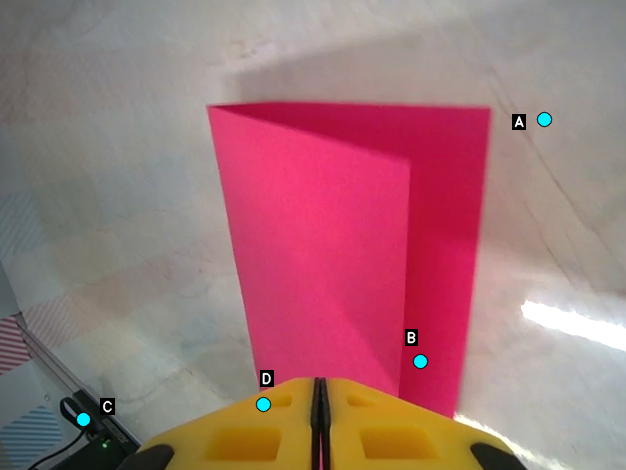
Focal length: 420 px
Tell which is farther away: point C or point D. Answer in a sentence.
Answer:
I think point C.
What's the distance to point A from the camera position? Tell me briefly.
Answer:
About 9 cm from the camera.
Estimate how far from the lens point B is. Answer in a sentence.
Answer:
I'd estimate 13 cm.
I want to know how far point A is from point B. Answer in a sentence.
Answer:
I get 8 cm.
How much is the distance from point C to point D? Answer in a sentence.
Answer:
I'd say 50 cm.
